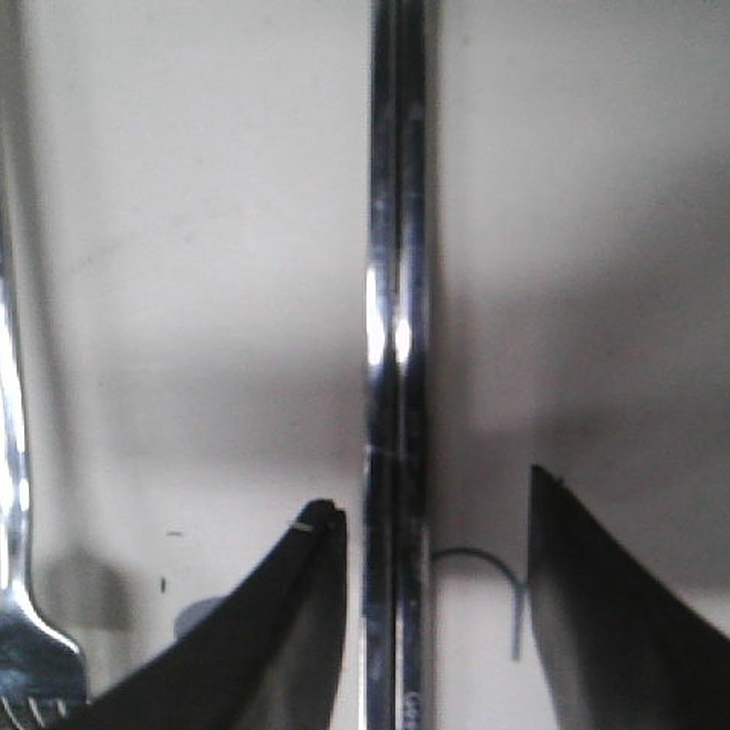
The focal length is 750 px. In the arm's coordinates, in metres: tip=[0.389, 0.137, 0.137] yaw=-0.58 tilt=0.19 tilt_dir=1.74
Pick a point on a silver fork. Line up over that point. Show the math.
Silver fork: pixel (23, 669)
Spot straight below the gripper: (459, 504)
Error right in the picture ≈ -0.076 m
Error up in the picture ≈ -0.025 m
Picture right, in the arm's axes = (cos(yaw), sin(yaw)) = (cos(-0.58), sin(-0.58)) = (0.836, -0.548)
Picture up, in the arm's axes = (-sin(yaw), cos(yaw)) = (0.548, 0.836)
Move = error right × picture right + error up × picture up = -0.076 × (0.836, -0.548) + (-0.025) × (0.548, 0.836) = (-0.077, 0.021) m
Target = tip + move = (0.389, 0.137) + (-0.077, 0.021) = (0.312, 0.158) m
Length of the move = √((-0.077)² + 0.021²) = 0.080 m
Lined up already (within 0.02 m)? 0.080 ≥ 0.02, so no
